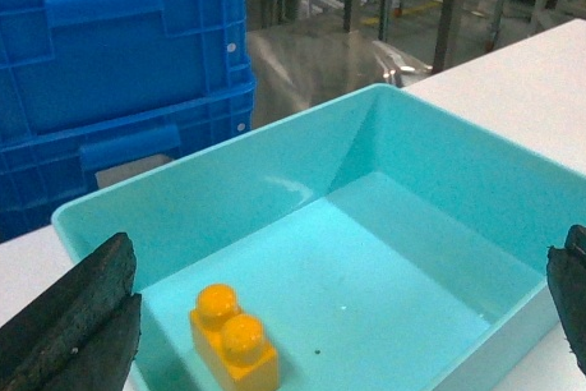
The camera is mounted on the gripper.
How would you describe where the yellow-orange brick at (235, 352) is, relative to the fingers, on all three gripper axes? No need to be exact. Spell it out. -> Five centimetres to the left, twenty centimetres down, twelve centimetres forward.
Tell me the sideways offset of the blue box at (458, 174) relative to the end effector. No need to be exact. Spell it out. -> Thirteen centimetres to the right.
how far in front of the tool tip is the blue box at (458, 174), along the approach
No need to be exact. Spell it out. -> Twenty-nine centimetres.
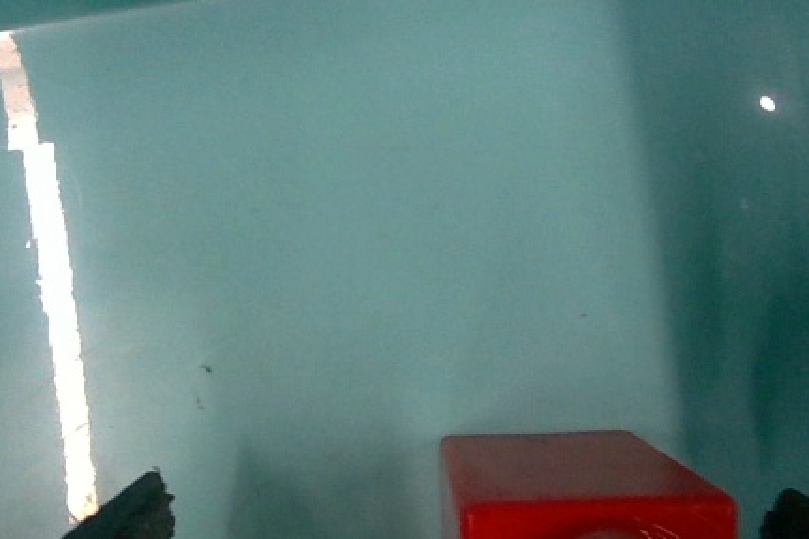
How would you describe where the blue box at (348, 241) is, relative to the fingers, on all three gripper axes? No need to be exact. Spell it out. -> Two centimetres to the left, two centimetres up, three centimetres forward.
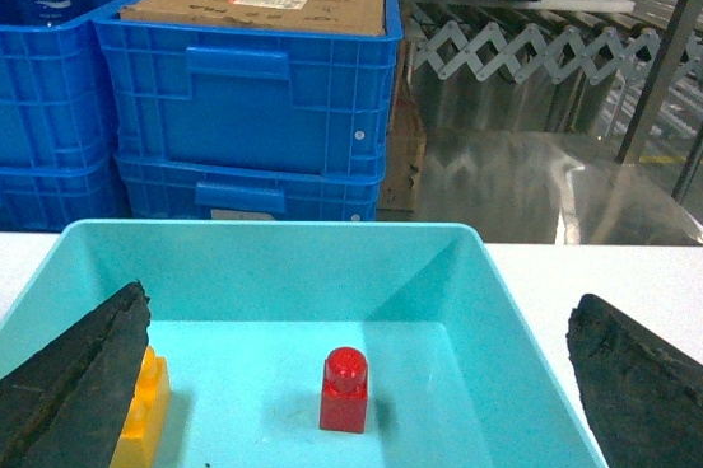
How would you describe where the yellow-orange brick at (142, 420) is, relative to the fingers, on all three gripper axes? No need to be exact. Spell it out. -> Eleven centimetres to the left, twenty-one centimetres down, twelve centimetres forward.
